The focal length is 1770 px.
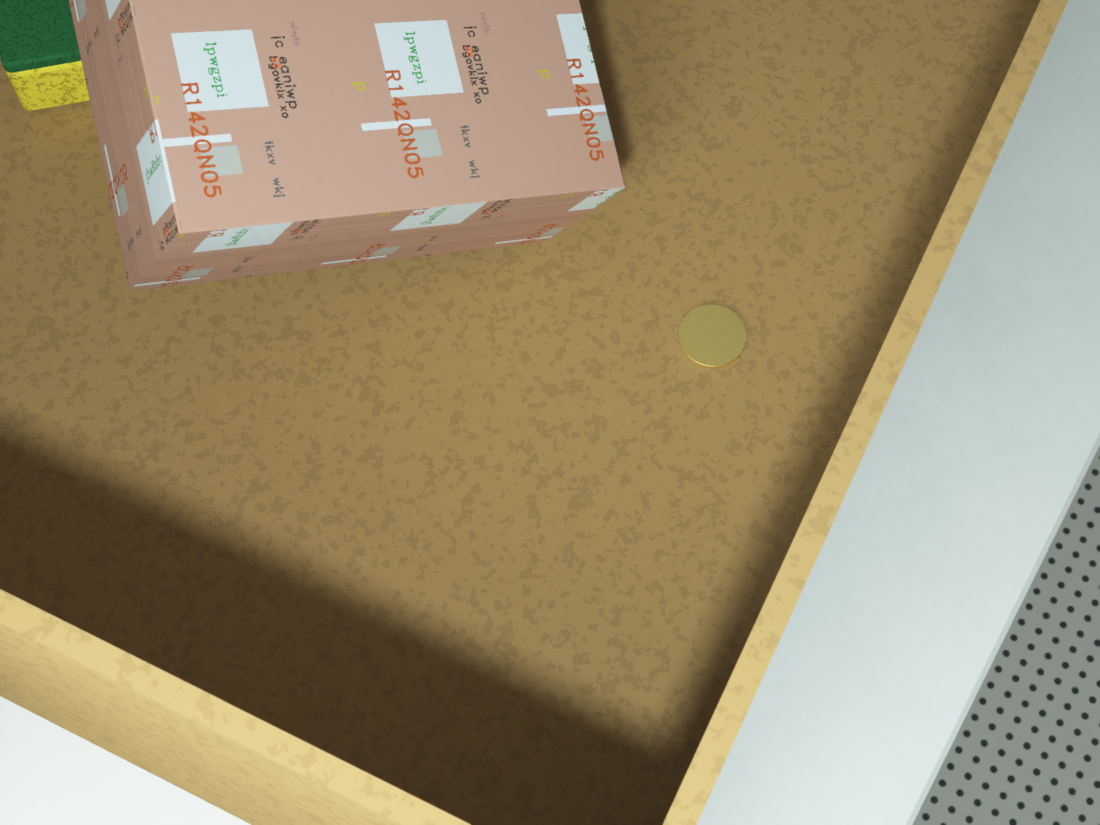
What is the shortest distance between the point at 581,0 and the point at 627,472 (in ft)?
0.647

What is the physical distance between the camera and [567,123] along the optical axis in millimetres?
587

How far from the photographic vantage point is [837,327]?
63.5cm

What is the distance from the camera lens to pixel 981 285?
0.646m

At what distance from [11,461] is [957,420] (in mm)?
331

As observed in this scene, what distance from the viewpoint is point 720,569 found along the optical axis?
599mm

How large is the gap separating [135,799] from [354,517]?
0.116 metres

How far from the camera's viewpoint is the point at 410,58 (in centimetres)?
56.6

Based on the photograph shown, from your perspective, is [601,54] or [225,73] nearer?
[225,73]

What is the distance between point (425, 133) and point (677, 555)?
16.5cm

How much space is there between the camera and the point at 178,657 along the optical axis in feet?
1.920

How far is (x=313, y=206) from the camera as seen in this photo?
0.540 m

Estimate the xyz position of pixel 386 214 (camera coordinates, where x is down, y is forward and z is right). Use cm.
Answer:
(-6.2, 55.4, -5.1)

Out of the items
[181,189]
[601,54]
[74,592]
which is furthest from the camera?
[601,54]

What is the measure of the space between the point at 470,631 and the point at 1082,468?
8.69 inches

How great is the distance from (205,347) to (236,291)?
0.081 feet

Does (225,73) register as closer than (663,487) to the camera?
Yes

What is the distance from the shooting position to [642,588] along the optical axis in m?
0.596

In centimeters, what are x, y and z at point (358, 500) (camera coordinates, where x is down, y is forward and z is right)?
(3.0, 60.7, -6.6)

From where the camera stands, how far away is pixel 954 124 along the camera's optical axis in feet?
2.196

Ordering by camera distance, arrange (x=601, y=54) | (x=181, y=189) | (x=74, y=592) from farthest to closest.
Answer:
(x=601, y=54) > (x=74, y=592) > (x=181, y=189)

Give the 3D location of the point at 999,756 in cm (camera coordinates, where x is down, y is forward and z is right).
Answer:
(27.5, 141.2, 35.9)

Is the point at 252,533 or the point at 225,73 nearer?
the point at 225,73
